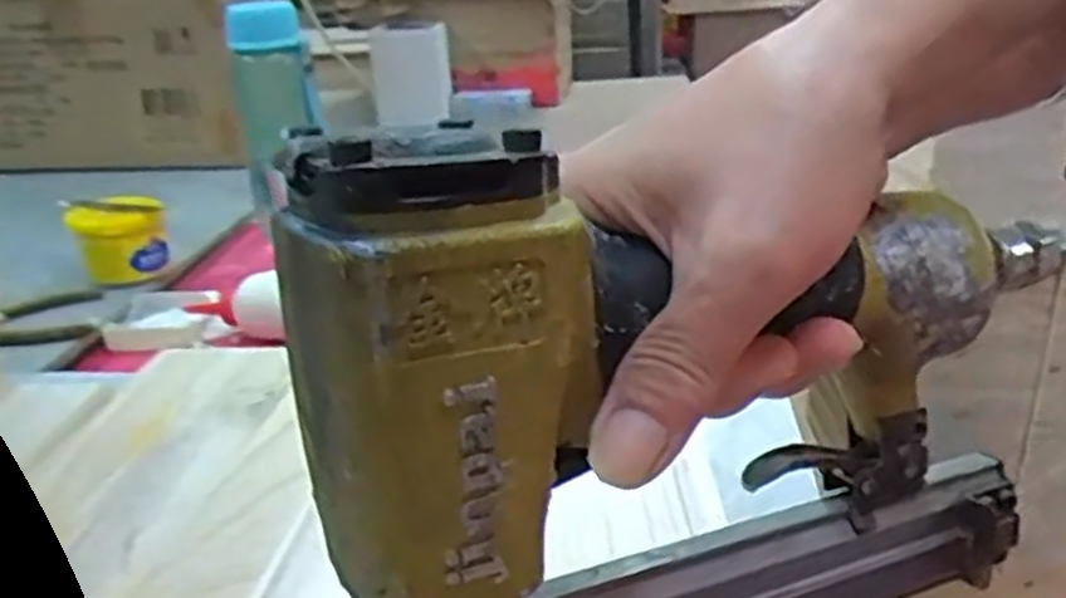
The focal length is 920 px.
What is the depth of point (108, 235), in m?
0.777
